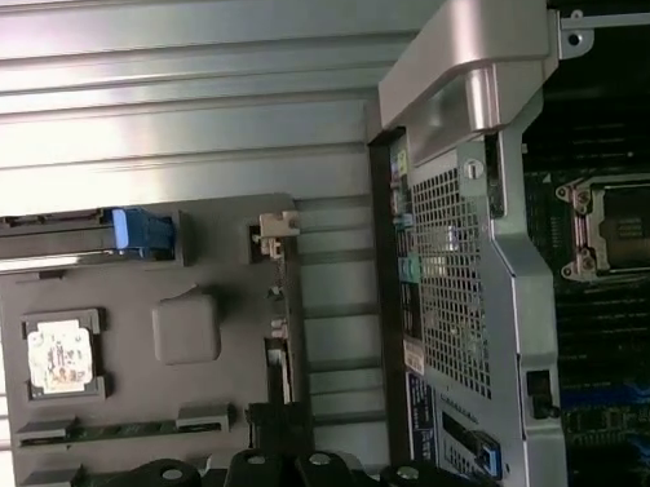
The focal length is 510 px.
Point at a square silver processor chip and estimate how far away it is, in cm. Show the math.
Location: (60, 349)
Edge pixels: (57, 322), (63, 393)
Size in pixels = sqrt((63 - 57)**2 + (393 - 322)**2) = 71 px
True size ~ 4.9 cm
Distance from the camera = focal length * true size / size in pixels = 510 * 4.9 / 71 = 35.2 cm
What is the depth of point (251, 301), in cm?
36.3
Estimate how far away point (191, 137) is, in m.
0.373
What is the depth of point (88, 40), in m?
0.373
